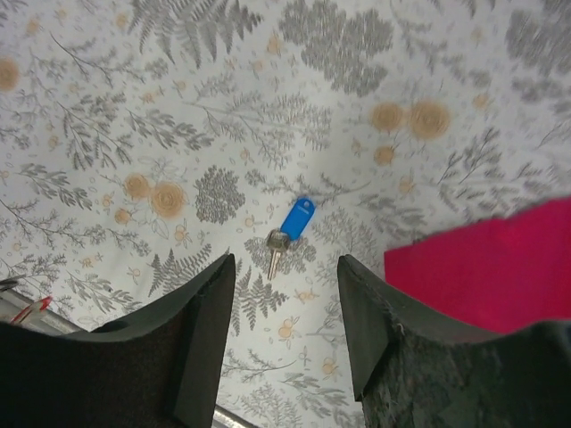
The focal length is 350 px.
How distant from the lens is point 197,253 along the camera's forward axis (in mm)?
383

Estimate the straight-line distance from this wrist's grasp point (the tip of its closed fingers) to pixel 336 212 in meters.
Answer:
0.218

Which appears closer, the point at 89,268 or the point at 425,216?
the point at 425,216

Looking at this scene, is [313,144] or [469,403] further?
[313,144]

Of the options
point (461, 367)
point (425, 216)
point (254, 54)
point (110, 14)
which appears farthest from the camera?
point (110, 14)

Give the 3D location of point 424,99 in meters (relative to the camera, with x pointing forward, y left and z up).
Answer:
(0.348, -0.136, 0.119)

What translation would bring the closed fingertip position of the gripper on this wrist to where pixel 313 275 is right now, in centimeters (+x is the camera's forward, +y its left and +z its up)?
(21.5, -2.7, -4.1)

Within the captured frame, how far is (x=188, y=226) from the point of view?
38.5 cm

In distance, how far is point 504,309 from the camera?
1.025ft

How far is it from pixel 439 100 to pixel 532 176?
0.115 meters

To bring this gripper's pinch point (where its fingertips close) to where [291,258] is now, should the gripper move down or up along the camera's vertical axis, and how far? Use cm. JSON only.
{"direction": "down", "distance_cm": 2.4}

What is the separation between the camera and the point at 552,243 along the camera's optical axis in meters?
0.312

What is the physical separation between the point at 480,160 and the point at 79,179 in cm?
43.7

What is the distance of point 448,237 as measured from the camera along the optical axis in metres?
0.332

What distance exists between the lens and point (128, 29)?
0.396 metres

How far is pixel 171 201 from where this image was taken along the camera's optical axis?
15.27 inches

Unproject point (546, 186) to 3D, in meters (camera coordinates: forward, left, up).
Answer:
(0.331, -0.247, 0.030)

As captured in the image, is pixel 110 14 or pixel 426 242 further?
pixel 110 14

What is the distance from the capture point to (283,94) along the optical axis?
369 mm

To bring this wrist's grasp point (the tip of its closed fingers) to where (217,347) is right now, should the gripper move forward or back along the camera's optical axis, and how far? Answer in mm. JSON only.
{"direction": "back", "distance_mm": 35}

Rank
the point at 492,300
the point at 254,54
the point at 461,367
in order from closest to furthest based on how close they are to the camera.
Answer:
the point at 461,367, the point at 492,300, the point at 254,54

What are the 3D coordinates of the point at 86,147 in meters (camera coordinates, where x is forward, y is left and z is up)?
(0.404, 0.236, 0.082)

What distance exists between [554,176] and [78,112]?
0.514 metres

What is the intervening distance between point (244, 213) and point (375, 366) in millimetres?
298

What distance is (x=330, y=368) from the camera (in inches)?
14.25

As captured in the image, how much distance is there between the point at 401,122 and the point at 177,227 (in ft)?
0.864

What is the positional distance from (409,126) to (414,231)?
106 mm
